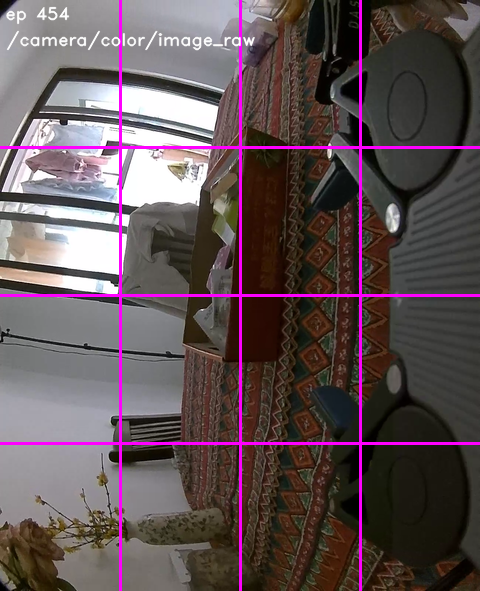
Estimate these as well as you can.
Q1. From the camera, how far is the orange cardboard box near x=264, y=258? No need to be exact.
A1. Approximately 34 centimeters

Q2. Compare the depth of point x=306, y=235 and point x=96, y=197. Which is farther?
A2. Point x=96, y=197

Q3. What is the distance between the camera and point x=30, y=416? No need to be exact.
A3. Approximately 87 centimeters

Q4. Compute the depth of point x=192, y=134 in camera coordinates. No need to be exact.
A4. Approximately 231 centimeters

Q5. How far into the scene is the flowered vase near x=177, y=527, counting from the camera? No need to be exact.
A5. Approximately 36 centimeters

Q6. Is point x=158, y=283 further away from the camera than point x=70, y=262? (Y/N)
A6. N

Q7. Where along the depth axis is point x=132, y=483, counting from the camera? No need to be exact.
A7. Approximately 65 centimeters

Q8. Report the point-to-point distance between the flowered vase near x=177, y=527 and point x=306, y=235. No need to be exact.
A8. Approximately 53 centimeters

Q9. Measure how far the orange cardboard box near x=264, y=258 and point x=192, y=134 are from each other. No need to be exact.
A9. Approximately 256 centimeters

